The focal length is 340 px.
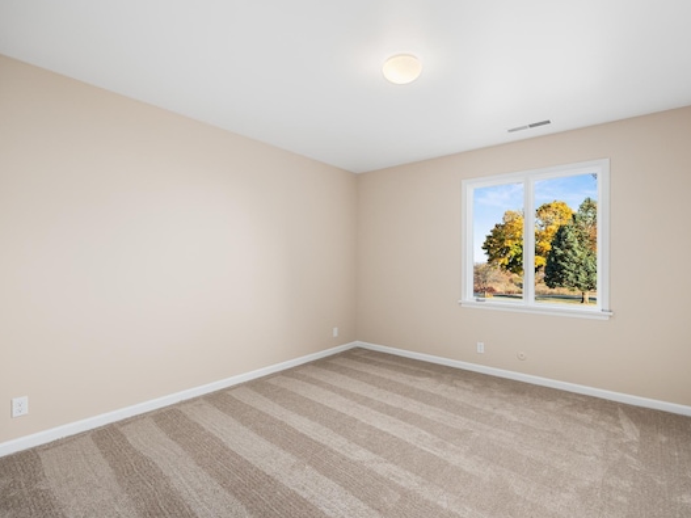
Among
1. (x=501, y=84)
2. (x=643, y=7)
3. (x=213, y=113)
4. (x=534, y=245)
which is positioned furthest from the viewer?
(x=534, y=245)

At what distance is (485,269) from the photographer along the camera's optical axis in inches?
159

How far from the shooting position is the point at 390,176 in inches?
187

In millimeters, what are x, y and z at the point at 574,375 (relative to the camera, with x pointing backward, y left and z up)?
(-3324, -2280, -1160)

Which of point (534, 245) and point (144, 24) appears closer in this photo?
point (144, 24)

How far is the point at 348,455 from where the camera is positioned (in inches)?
87.9

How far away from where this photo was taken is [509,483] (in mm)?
1955

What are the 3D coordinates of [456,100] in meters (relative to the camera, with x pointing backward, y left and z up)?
(-2.79, -0.92, 1.31)

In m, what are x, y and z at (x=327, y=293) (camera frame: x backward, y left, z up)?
(-4.65, 0.25, -0.47)

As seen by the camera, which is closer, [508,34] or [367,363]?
[508,34]

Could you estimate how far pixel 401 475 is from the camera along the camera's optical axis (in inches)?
79.7

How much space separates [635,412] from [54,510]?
4142 mm

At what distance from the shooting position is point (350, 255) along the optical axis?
5048 millimetres

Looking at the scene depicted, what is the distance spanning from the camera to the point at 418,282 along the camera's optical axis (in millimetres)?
4452

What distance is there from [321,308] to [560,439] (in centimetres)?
292

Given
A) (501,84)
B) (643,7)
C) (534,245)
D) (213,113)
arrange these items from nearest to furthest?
(643,7) < (501,84) < (213,113) < (534,245)

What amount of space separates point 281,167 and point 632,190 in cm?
355

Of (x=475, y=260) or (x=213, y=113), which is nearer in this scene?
(x=213, y=113)

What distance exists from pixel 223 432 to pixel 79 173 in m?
2.23

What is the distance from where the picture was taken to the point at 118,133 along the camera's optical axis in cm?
276

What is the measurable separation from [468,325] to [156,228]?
3479 millimetres

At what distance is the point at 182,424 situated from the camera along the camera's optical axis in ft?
8.70

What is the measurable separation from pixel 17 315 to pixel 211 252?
147 cm
